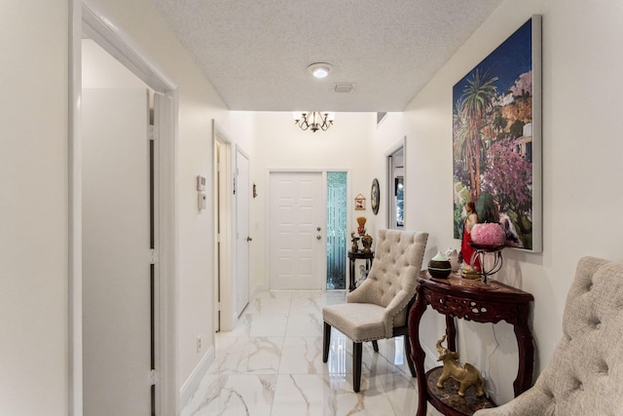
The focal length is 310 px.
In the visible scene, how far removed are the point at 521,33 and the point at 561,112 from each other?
0.44 meters

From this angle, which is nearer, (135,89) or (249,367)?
(135,89)

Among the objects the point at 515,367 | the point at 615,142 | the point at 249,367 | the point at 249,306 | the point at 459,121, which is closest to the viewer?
the point at 615,142

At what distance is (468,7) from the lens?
1640 millimetres

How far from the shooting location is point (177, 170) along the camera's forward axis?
1.97 metres

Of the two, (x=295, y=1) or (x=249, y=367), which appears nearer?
(x=295, y=1)

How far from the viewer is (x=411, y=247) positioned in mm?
2465

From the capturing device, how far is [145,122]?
182 cm

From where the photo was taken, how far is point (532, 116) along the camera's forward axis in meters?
1.34

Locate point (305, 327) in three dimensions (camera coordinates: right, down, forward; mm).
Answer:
(-70, 1325, 3453)

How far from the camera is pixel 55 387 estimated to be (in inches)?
39.9

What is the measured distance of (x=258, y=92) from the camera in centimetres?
280

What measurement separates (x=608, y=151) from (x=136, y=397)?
2.51 metres

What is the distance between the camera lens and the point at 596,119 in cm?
109

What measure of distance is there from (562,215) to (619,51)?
59 cm

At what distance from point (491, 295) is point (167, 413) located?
6.45 feet

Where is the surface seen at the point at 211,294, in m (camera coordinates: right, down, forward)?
(-0.87, 0.76, 2.73)

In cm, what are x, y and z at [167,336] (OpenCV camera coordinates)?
(-88, 79, 191)

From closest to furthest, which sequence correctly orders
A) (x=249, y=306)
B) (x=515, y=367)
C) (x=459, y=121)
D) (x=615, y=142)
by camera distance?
(x=615, y=142) → (x=515, y=367) → (x=459, y=121) → (x=249, y=306)

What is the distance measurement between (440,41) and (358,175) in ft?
10.3

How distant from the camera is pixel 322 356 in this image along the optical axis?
274cm

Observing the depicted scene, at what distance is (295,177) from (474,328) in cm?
366

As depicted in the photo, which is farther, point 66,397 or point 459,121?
point 459,121
